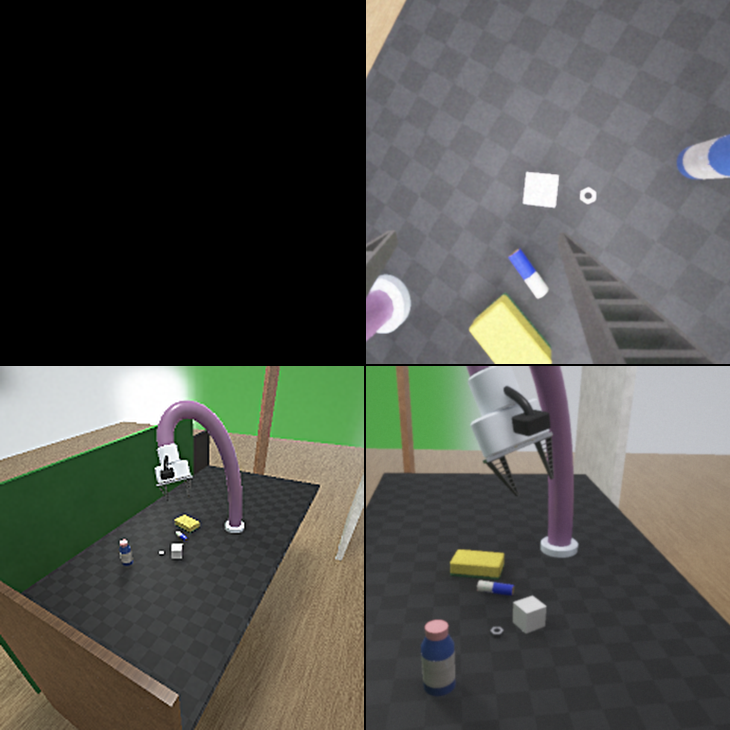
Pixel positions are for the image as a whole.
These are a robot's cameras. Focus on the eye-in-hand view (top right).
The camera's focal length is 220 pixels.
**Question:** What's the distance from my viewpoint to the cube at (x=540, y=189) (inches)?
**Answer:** approx. 11.7 in

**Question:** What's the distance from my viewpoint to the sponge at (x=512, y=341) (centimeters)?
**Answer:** approx. 30.2 cm

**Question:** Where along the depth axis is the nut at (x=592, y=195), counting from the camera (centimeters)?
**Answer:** approx. 32.8 cm

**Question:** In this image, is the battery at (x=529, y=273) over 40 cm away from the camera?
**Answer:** no

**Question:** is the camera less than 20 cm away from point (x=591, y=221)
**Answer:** no

